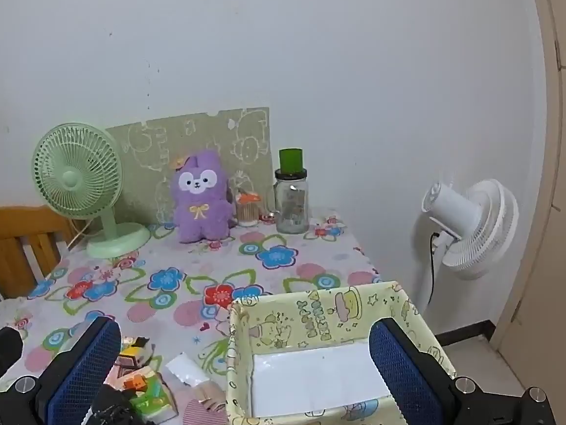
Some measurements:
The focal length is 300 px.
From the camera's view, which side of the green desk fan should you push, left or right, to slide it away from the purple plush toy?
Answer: right
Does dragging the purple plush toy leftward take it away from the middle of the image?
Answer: yes
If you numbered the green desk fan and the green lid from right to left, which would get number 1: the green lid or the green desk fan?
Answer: the green lid
